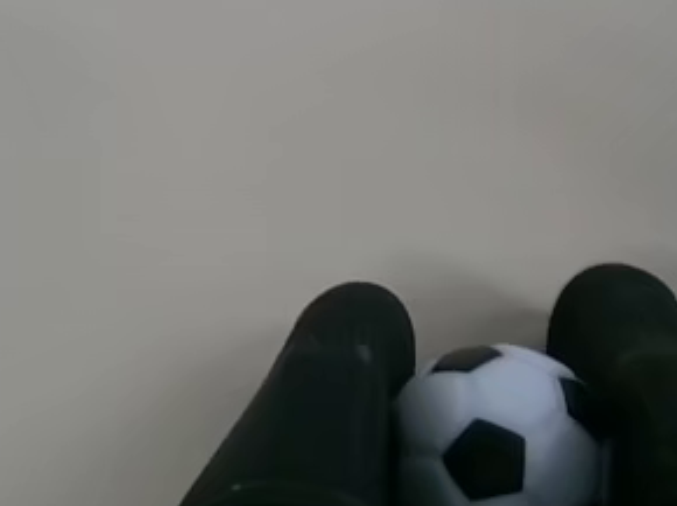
> How far off is the point at (617, 455) from whoever took this picture, in centimeters? Format: JSON
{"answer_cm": 7.0}
> how far the point at (584, 483) from the soccer ball near (491, 462)
In centimeters, please. Format: JSON
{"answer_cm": 0.8}
> Less than 6 cm between the lens and the point at (468, 430)? Format: JSON
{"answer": false}
> Is the separation between the soccer ball near (491, 462) and the camera under 10 cm? Format: JSON
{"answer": true}
> Looking at this photo, what's the depth of the point at (657, 308), in centimeters? Format: JSON
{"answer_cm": 8.1}
> So how far away from us is the point at (503, 497) in this picture, in centimeters? Format: JSON
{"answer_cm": 7.2}
